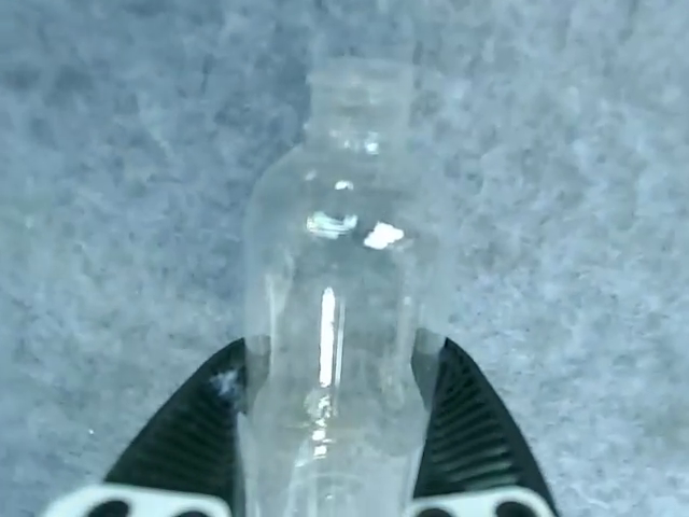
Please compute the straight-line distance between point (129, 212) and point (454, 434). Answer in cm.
8.8cm

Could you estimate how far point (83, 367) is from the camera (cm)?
Maybe 14.1cm.

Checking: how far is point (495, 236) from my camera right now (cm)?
Estimated at 11.3cm.

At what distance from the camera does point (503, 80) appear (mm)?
About 97mm.

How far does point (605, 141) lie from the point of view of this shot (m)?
About 0.101m.

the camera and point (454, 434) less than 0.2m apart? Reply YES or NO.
YES.

